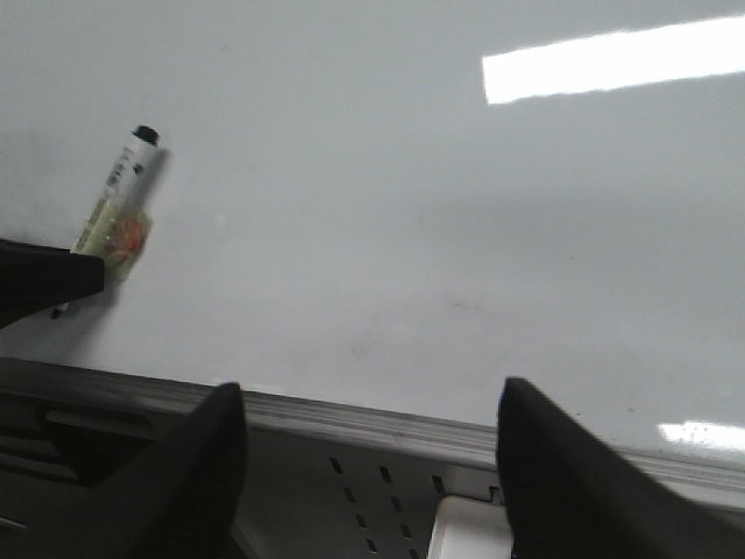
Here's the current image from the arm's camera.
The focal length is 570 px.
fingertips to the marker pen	left 150 mm, up 7 mm, forward 269 mm
